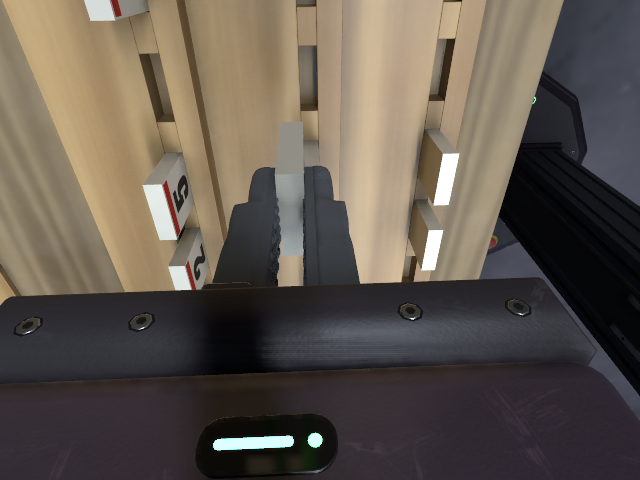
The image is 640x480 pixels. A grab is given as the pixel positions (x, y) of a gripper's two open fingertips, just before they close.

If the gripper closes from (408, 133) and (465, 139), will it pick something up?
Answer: Yes

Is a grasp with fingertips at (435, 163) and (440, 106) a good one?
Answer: No

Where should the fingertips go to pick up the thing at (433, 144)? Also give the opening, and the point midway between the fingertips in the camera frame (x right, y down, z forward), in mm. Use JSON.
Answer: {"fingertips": [[398, 182], [465, 133]], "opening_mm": 54, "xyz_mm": [77, -56, 265]}

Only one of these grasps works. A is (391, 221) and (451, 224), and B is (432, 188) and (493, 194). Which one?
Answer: A

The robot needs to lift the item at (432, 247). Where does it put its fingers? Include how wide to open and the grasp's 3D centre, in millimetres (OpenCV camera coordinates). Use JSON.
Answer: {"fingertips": [[399, 228], [443, 227]], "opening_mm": 34, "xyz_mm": [79, -10, 299]}

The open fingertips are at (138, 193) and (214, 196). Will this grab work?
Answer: Yes

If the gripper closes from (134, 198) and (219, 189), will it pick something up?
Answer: Yes

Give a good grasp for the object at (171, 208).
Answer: [[158, 143], [194, 226]]

